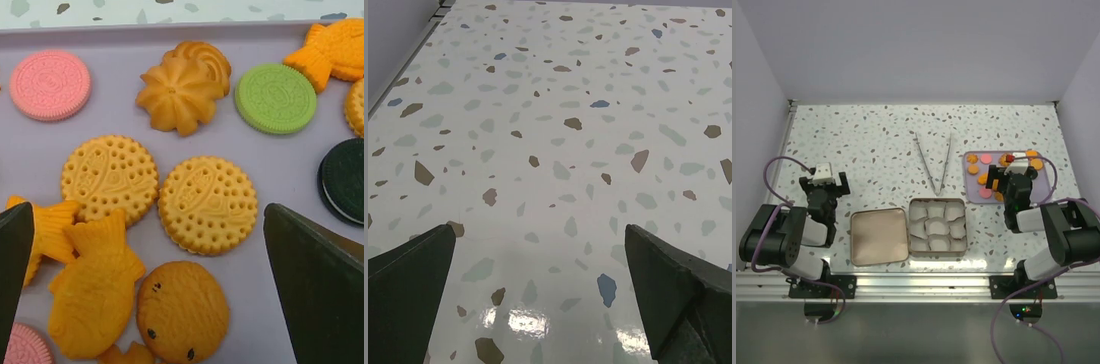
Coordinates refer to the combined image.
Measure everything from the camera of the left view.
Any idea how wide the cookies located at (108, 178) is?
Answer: 4.6cm.
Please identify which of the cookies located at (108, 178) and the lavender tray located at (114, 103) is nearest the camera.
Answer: The cookies.
